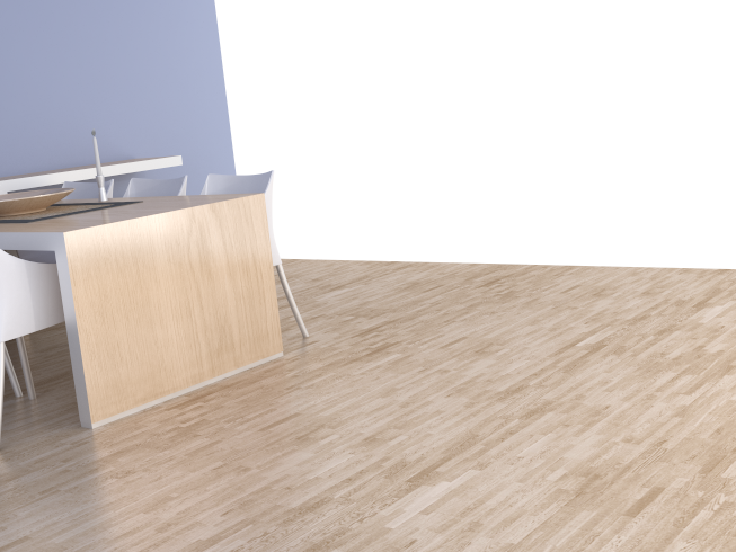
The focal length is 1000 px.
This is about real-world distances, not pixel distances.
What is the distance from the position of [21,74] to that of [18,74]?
22mm

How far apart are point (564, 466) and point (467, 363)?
117 centimetres

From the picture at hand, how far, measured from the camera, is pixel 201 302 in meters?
4.01

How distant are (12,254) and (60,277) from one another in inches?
80.4

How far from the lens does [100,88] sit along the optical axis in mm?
6376

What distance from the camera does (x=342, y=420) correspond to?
3417 mm

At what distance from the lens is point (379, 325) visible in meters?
4.78

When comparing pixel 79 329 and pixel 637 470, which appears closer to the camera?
pixel 637 470

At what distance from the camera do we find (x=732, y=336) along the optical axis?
12.9ft

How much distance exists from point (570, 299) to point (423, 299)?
2.62 ft

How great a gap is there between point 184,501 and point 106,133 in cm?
406

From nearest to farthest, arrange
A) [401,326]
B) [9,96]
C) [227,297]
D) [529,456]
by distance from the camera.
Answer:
[529,456]
[227,297]
[401,326]
[9,96]

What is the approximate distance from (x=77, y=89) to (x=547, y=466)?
4478 millimetres

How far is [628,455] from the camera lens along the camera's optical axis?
9.29ft

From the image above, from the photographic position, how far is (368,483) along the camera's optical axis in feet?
9.31

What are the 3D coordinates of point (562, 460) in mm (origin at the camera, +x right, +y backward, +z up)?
(552, -2852, -521)

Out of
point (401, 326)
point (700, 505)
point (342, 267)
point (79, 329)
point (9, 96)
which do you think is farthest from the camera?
point (342, 267)

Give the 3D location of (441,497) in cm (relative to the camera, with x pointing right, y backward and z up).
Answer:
(20, -269, -59)

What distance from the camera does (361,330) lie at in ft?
15.4

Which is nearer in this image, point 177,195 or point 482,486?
point 482,486

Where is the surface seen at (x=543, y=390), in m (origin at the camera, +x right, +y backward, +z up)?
(0.61, -3.50, -0.40)

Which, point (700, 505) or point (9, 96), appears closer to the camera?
point (700, 505)

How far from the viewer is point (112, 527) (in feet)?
8.97
